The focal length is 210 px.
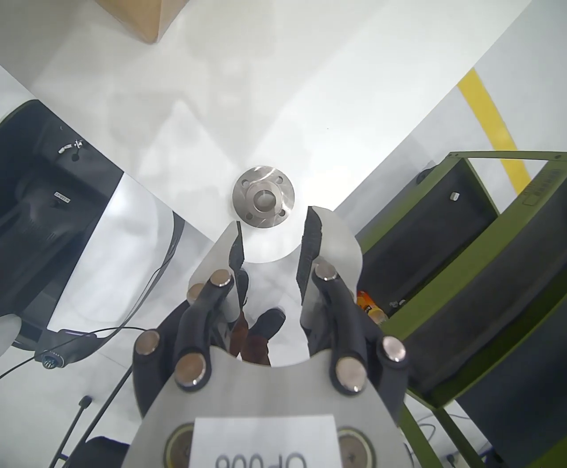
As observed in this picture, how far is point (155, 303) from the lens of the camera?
2.905 feet

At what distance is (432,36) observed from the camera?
0.552ft

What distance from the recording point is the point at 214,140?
0.183 m

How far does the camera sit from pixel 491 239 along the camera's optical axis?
0.424 metres

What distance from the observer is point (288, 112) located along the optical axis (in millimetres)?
178

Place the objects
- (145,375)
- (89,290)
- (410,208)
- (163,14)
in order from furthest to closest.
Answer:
1. (410,208)
2. (89,290)
3. (163,14)
4. (145,375)

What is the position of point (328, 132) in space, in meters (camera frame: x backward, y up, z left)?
(-0.184, 0.084, -0.049)

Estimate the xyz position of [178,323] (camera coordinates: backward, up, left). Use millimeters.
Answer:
(-78, -35, 35)

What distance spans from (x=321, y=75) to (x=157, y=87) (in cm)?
13.6

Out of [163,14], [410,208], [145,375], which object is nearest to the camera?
[145,375]

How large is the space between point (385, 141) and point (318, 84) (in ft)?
0.256

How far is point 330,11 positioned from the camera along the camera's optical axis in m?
0.159

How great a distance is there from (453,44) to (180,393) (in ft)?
1.010

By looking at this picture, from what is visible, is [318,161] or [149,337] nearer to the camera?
[149,337]

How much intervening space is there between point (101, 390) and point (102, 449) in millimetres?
468

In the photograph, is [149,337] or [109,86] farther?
[109,86]

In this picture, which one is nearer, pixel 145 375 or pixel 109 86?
pixel 145 375

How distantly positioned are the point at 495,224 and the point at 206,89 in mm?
624

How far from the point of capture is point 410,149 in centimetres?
77.8

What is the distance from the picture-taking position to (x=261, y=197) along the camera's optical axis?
0.193m

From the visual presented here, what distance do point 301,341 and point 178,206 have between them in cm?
106.8

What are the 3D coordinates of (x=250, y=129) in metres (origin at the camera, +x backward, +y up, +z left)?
(-0.181, 0.084, 0.019)

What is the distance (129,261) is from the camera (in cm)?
50.4
